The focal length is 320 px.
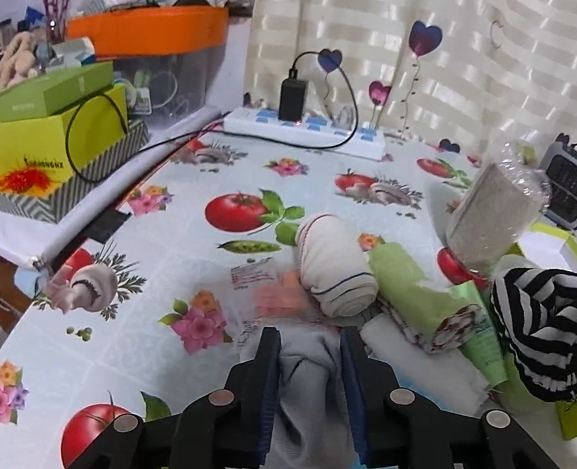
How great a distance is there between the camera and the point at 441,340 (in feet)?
0.604

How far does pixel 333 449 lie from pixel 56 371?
0.199m

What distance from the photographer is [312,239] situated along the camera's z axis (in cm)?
23.5

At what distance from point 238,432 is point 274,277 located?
0.535ft

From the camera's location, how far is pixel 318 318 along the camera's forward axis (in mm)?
219

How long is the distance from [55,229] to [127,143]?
17.1 cm

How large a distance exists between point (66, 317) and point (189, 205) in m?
0.173

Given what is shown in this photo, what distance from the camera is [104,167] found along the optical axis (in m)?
0.362

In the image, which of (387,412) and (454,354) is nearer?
(387,412)

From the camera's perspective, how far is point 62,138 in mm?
308

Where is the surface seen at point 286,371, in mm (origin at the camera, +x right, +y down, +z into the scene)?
(-1, 47, 101)

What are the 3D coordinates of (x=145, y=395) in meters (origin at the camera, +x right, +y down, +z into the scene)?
(-0.095, 0.102, 0.171)

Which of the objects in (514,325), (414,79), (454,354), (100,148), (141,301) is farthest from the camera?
(414,79)

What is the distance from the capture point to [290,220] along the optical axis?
325 mm

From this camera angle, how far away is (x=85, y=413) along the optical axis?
0.151 meters

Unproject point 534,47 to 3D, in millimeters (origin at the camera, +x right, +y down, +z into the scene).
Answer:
(448, -365, 380)

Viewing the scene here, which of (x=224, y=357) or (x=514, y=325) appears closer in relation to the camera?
(x=514, y=325)

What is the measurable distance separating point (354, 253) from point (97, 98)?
0.389 metres

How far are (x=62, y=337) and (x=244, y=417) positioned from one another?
0.675ft

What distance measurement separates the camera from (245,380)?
8.4cm

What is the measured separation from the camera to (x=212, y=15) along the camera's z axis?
0.428 meters

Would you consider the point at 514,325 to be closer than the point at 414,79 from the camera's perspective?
Yes

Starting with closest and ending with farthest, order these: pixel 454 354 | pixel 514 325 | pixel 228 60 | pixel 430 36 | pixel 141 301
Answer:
pixel 514 325 < pixel 454 354 < pixel 141 301 < pixel 430 36 < pixel 228 60
